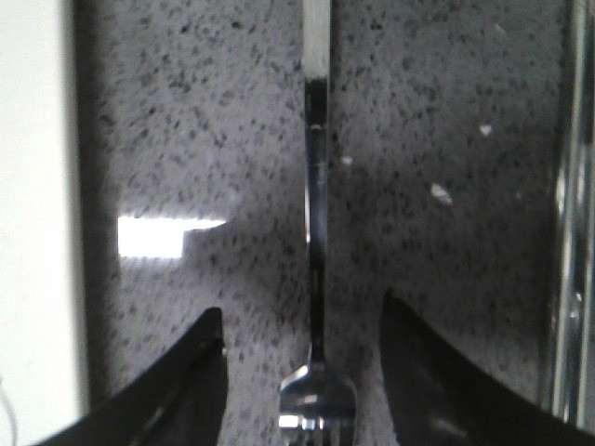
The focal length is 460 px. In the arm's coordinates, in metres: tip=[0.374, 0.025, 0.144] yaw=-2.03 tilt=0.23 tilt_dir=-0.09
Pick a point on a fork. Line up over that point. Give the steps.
Fork: at (316, 280)
Going straight down, the gripper lands at: (313, 298)
Gap right in the image ≈ 0.001 m
Gap up in the image ≈ 0.006 m
Image right, in the arm's axes = (cos(yaw), sin(yaw)) = (cos(-2.03), sin(-2.03)) = (-0.443, -0.896)
Image up, in the arm's axes = (-sin(yaw), cos(yaw)) = (0.896, -0.443)
Move = gap right × image right + gap up × image up = 0.001 × (-0.443, -0.896) + 0.006 × (0.896, -0.443) = (0.005, -0.004) m
New position = tip + move = (0.374, 0.025) + (0.005, -0.004) = (0.379, 0.021) m
Distance to move = √(0.005² + (-0.004)²) = 0.006 m
Lined up already (within 0.02 m)? 0.006 < 0.02, so yes
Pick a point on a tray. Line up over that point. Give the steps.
Tray: at (33, 186)
Going straight down, the gripper lands at: (313, 298)
Gap right in the image ≈ -0.088 m
Gap up in the image ≈ 0.038 m
Image right, in the arm's axes = (cos(yaw), sin(yaw)) = (cos(-2.03), sin(-2.03)) = (-0.443, -0.896)
Image up, in the arm's axes = (-sin(yaw), cos(yaw)) = (0.896, -0.443)
Move = gap right × image right + gap up × image up = -0.088 × (-0.443, -0.896) + 0.038 × (0.896, -0.443) = (0.073, 0.062) m
New position = tip + move = (0.374, 0.025) + (0.073, 0.062) = (0.447, 0.087) m
Distance to move = √(0.073² + 0.062²) = 0.096 m
Lined up already (within 0.02 m)? 0.096 ≥ 0.02, so no
